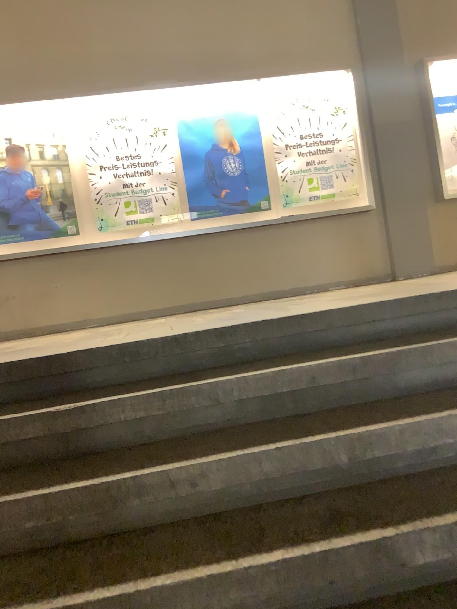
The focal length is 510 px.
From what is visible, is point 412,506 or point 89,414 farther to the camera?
point 89,414

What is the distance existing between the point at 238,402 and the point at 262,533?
0.53 m

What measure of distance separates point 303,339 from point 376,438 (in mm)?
635

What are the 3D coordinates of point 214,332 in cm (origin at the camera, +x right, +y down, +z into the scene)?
(-6, 11, 205)

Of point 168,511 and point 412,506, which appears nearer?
point 412,506

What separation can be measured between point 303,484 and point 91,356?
37.5 inches

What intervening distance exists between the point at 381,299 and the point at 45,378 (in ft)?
4.57

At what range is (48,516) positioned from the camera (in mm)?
1401

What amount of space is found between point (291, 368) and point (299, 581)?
2.36ft

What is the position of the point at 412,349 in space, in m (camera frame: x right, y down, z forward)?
(0.67, 0.16, 1.87)

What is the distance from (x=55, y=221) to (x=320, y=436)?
4159mm

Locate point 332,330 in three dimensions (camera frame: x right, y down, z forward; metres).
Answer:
(0.43, 0.11, 2.10)

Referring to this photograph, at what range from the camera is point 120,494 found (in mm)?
1417

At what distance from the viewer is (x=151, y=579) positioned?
45.4 inches

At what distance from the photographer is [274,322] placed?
2083mm

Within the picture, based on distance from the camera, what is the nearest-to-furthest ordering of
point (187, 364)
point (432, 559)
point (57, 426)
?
point (432, 559) → point (57, 426) → point (187, 364)

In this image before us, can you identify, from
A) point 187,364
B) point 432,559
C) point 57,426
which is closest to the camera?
point 432,559

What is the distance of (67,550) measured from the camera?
53.3 inches

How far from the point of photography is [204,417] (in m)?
1.75

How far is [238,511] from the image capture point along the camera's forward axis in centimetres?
144

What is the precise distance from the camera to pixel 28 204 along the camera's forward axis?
490 centimetres

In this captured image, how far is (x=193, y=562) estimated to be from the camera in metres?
1.19
